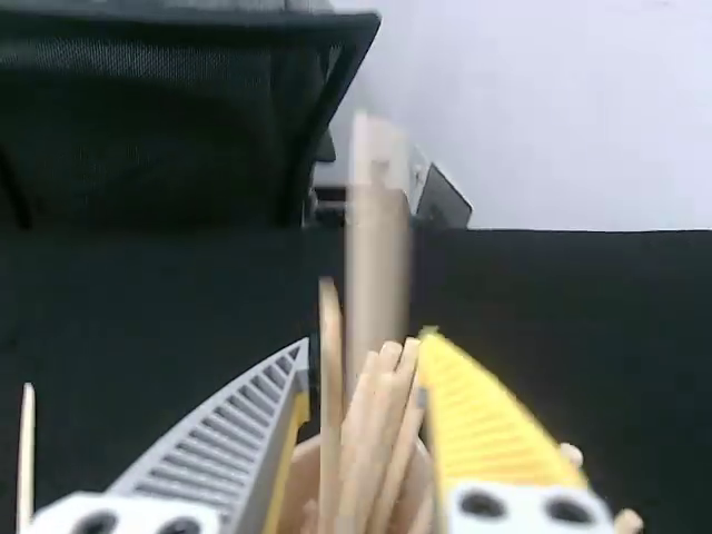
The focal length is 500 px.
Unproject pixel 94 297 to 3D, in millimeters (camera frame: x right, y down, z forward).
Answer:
(-201, 30, 409)

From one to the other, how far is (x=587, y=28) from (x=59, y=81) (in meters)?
0.88

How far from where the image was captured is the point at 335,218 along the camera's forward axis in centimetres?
176.7

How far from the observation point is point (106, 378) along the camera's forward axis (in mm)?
349

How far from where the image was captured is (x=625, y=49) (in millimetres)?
845

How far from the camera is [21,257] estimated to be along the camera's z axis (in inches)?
17.05

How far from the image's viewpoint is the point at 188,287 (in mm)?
434

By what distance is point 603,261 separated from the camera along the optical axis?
22.06 inches

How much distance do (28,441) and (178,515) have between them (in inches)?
11.69

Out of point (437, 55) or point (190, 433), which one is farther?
point (437, 55)

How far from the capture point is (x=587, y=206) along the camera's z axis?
935mm

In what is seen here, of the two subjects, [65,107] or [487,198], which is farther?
[487,198]

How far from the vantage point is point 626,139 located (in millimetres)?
849

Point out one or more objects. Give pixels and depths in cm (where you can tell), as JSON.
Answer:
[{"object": "black chair", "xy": [168, 124], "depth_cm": 52.2}, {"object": "chopsticks", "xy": [373, 446]}]

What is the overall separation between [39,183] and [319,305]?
325 mm

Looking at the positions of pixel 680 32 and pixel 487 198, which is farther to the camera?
pixel 487 198

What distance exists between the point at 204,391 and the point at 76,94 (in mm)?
311

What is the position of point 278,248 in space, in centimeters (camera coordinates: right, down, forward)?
(-6.5, -1.2, 49.9)
